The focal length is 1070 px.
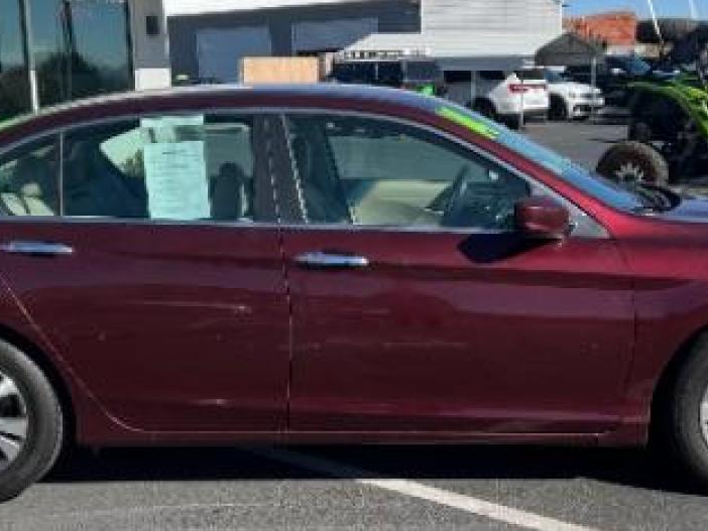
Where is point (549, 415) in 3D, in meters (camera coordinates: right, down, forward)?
(0.72, 0.55, 3.93)

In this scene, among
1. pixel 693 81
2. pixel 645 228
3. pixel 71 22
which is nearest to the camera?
pixel 645 228

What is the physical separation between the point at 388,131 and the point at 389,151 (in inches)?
3.0

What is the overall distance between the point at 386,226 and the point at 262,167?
0.53 meters

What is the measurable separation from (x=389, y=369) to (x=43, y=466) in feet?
4.53

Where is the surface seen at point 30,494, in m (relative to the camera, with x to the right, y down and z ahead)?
(-1.27, 0.90, 4.24)

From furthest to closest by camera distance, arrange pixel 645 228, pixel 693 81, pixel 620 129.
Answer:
pixel 620 129 → pixel 693 81 → pixel 645 228

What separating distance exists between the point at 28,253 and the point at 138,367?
590 mm

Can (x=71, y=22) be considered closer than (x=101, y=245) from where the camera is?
No

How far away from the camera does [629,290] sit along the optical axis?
3.84m

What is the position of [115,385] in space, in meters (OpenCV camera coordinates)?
(-0.89, 0.45, 4.02)

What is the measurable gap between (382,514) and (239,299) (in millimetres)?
952

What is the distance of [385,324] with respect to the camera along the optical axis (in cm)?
387

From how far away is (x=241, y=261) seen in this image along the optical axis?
392 cm

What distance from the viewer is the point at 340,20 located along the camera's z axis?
1755 inches

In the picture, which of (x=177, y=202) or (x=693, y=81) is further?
(x=693, y=81)

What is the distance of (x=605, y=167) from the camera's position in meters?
11.1

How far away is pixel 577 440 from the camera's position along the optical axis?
3.97 meters

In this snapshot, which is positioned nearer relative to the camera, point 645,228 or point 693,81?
point 645,228

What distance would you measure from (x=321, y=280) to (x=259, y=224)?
323 millimetres

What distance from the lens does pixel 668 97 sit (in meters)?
11.2

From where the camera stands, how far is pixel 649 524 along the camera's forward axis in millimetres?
3799

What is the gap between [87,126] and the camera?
417 centimetres
